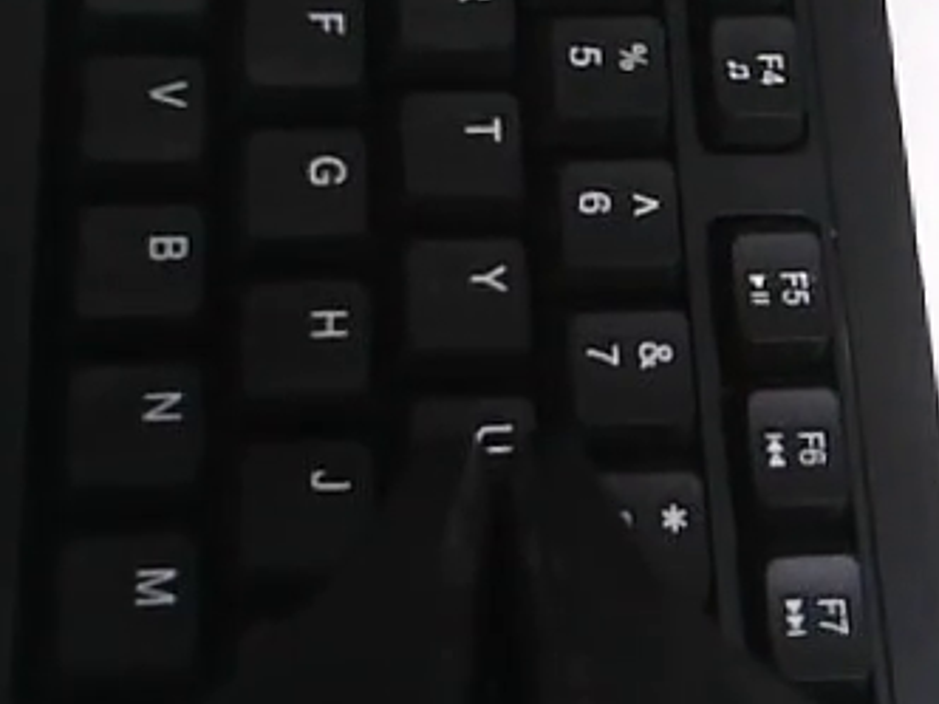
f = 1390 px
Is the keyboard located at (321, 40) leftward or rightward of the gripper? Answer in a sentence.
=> Horizontally, the keyboard located at (321, 40) is offset from the gripper to the left.
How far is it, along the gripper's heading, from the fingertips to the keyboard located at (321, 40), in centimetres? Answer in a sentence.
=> The forward offset of the keyboard located at (321, 40) from the gripper's fingertips along the gripper's axis is 6.7 centimeters.
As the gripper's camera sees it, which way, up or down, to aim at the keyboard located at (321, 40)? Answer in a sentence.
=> In the camera picture, the jaws need to travel toward the keyboard located at (321, 40) by going up.
